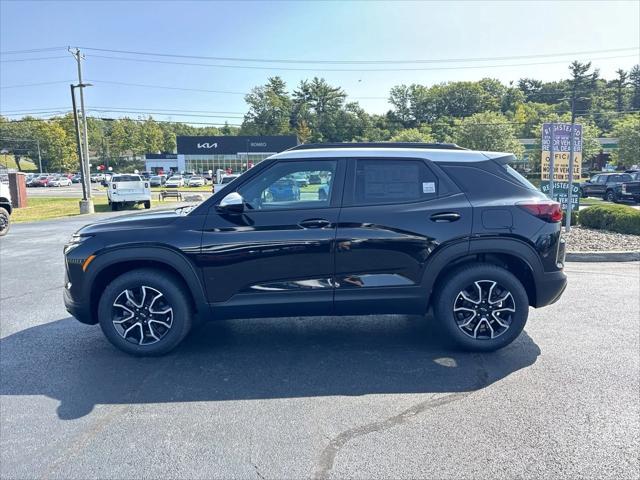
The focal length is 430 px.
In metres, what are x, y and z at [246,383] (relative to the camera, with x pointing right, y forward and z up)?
(-0.61, 3.51, -1.18)

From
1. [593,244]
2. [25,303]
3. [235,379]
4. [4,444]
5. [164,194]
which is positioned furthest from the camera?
[164,194]

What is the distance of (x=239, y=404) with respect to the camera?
3.19 meters

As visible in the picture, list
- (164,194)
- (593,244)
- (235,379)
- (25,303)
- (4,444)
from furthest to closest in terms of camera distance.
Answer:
1. (164,194)
2. (593,244)
3. (25,303)
4. (235,379)
5. (4,444)

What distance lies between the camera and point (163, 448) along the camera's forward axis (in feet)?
8.84

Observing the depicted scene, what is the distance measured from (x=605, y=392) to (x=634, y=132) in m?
49.4

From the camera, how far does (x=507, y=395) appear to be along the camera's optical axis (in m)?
3.25

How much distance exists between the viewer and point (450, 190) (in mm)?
3887

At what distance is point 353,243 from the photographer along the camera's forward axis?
3.74m

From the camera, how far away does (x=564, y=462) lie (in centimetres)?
250

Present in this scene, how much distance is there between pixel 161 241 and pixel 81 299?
3.07ft

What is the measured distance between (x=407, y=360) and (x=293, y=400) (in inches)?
46.8

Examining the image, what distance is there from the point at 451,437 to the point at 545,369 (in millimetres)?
1433

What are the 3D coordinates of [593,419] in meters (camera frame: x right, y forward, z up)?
(1.89, 2.94, -1.24)

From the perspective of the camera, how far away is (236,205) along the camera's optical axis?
144 inches

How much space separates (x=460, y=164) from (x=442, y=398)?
209 centimetres

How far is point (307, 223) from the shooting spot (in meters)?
3.73

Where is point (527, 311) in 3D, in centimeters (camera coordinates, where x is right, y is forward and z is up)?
(189, 388, -65)

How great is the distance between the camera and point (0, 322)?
5090 millimetres

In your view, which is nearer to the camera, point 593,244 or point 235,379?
point 235,379

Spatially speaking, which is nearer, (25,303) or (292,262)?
(292,262)

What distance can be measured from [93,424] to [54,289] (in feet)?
14.5
